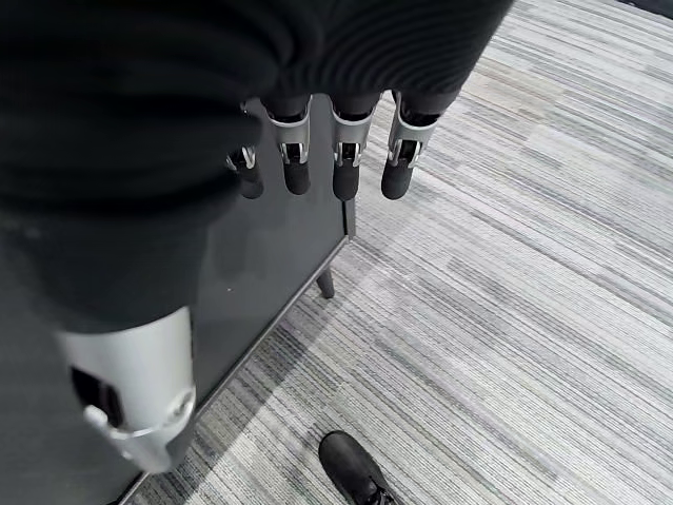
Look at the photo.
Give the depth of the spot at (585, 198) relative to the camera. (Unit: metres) About 0.71 metres.
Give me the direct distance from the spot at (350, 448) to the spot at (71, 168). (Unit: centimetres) About 56 centimetres.
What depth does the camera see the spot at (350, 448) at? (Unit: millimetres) About 504 millimetres.
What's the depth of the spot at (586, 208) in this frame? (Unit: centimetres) About 70 centimetres.
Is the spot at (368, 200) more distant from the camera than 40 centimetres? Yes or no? Yes.
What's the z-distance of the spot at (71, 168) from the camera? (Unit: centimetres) About 5 centimetres.
